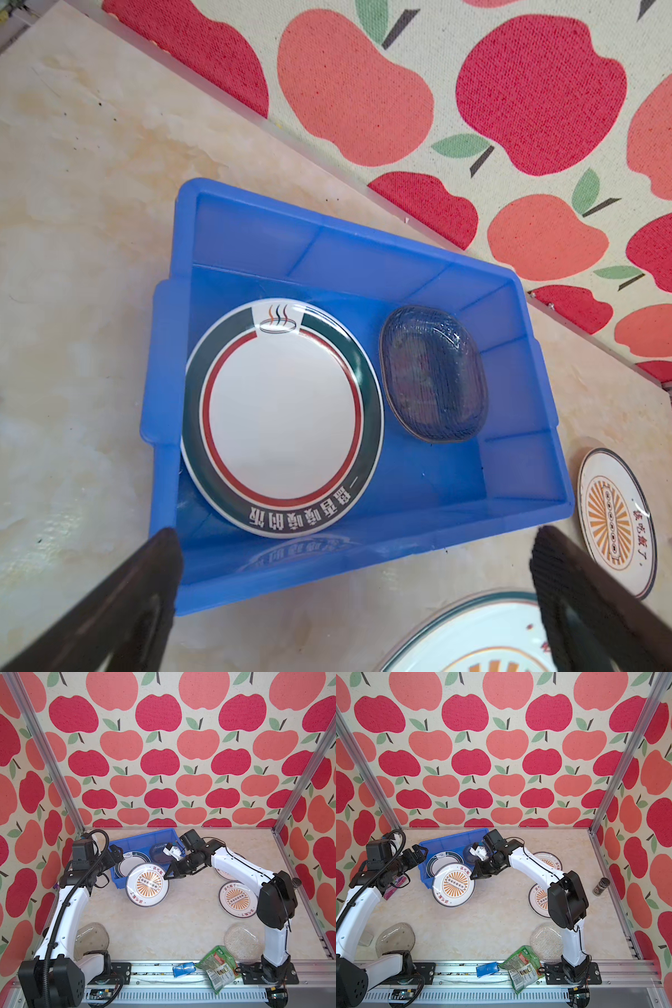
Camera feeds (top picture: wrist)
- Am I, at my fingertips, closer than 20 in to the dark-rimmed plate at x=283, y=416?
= Yes.
